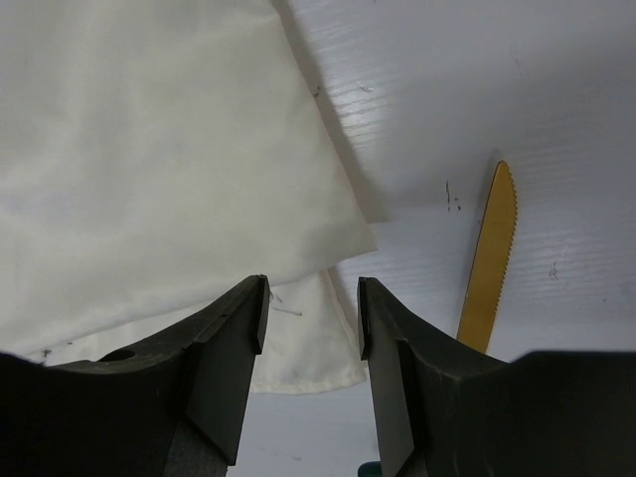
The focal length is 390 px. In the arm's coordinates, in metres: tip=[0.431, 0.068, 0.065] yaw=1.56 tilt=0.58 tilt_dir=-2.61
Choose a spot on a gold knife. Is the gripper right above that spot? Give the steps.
Gold knife: pixel (498, 223)
Where the gripper would land: (345, 241)
Error right in the image ≈ 0.066 m
Error up in the image ≈ 0.018 m
Image right, in the arm's axes = (cos(yaw), sin(yaw)) = (cos(1.56), sin(1.56)) = (0.011, 1.000)
Image up, in the arm's axes = (-sin(yaw), cos(yaw)) = (-1.000, 0.011)
Move = error right × image right + error up × image up = 0.066 × (0.011, 1.000) + 0.018 × (-1.000, 0.011) = (-0.017, 0.066) m
New position = tip + move = (0.431, 0.068) + (-0.017, 0.066) = (0.414, 0.134) m
Distance to move = √((-0.017)² + 0.066²) = 0.068 m
Lined up (within 0.02 m)? 0.068 ≥ 0.02, so no
